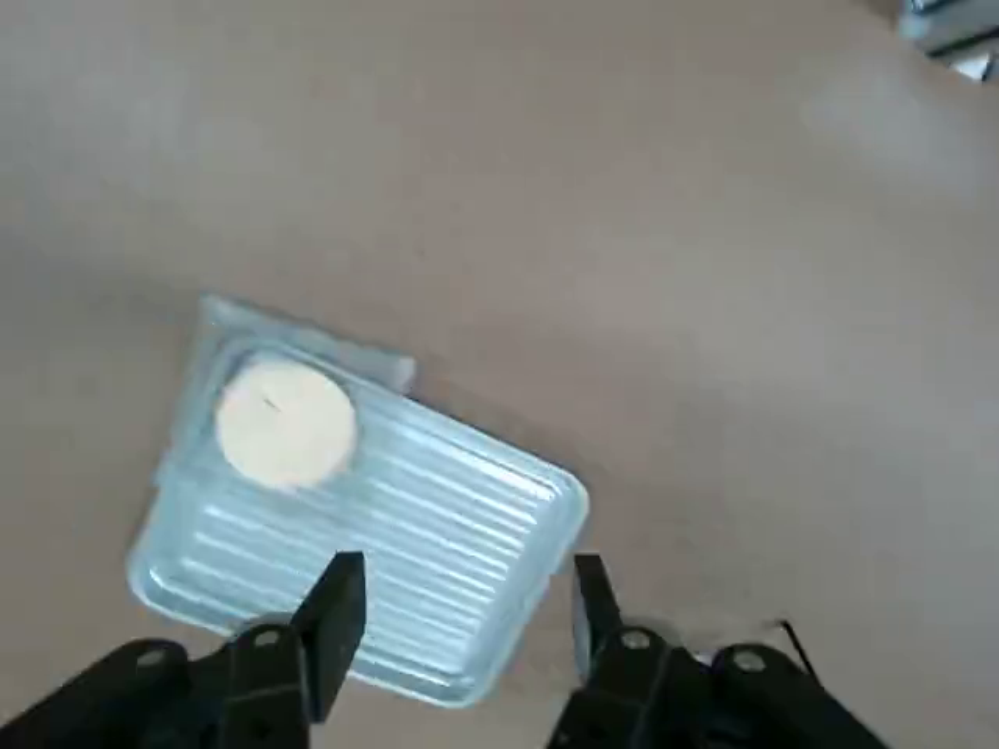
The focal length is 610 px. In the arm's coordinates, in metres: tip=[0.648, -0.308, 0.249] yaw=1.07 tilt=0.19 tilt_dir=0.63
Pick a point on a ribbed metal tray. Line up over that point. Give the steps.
Ribbed metal tray: at (462, 521)
Going straight down, the gripper lands at: (429, 382)
Error right in the picture ≈ 0.021 m
Error up in the picture ≈ -0.100 m
Picture right, in the arm's axes = (cos(yaw), sin(yaw)) = (cos(1.07), sin(1.07)) = (0.480, 0.877)
Picture up, in the arm's axes = (-sin(yaw), cos(yaw)) = (-0.877, 0.480)
Move = error right · picture right + error up · picture up = 0.021 · (0.480, 0.877) + (-0.100) · (-0.877, 0.480) = (0.098, -0.030) m
Goal = tip + move = (0.648, -0.308) + (0.098, -0.030) = (0.746, -0.338) m
Length of the move = √(0.098² + (-0.030)²) = 0.102 m
Already lined up (within 0.02 m)? 0.102 ≥ 0.02, so no
